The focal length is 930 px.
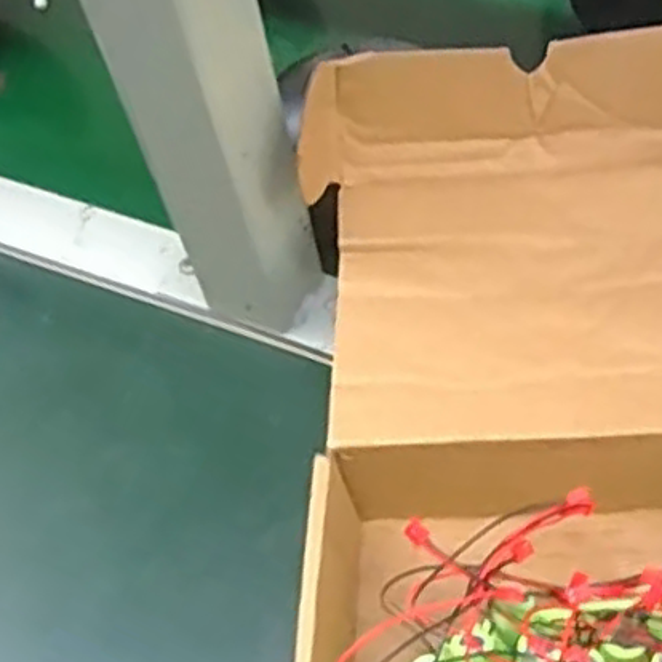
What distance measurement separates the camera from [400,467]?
32.4 centimetres

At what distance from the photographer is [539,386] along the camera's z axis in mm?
334

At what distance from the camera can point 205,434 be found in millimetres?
407

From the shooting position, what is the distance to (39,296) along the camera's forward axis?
0.466 meters

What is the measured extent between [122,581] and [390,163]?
20.1 centimetres

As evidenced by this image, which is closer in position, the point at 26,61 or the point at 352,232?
the point at 352,232

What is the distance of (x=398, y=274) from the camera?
1.237ft

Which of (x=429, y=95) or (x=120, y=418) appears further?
(x=120, y=418)

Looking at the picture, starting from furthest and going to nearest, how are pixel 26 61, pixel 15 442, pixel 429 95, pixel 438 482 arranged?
pixel 26 61 → pixel 15 442 → pixel 429 95 → pixel 438 482

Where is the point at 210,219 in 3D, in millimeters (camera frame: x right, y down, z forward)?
(-47, -43, 387)

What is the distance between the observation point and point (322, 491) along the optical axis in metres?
0.316

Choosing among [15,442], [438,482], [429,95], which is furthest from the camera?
[15,442]

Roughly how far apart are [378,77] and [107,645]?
242 millimetres

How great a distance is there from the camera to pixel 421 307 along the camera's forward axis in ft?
1.199

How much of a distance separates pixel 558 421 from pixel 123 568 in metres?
0.183

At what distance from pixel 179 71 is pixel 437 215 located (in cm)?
12.0

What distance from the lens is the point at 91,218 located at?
1.635 ft

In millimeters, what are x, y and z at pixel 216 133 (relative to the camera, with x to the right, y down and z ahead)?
(-38, -67, 341)

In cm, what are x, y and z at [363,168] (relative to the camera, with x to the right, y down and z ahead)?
(1.5, -6.6, 39.6)

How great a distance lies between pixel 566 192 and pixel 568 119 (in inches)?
1.14

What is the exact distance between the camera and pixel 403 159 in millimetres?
396

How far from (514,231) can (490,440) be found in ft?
0.344

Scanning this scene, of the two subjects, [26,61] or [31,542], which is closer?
[31,542]
